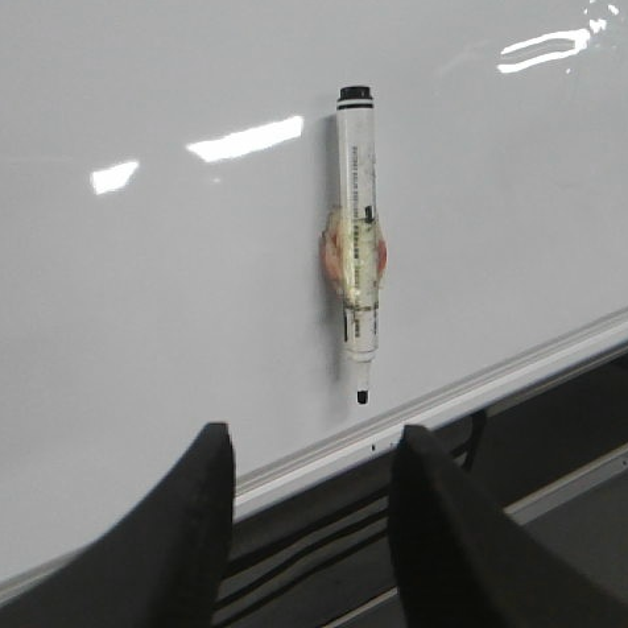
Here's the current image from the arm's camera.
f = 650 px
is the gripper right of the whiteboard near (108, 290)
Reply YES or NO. YES
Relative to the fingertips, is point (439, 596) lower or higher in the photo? Lower
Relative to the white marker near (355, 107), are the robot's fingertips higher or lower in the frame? Lower
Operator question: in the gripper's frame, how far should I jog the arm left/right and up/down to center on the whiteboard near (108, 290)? Left by 0.082 m and down by 0.023 m
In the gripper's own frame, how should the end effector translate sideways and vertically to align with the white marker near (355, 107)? Right by 0.019 m and up by 0.046 m
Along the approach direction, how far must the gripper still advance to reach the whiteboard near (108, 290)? 0.152 m
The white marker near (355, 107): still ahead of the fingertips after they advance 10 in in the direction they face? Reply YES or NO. NO
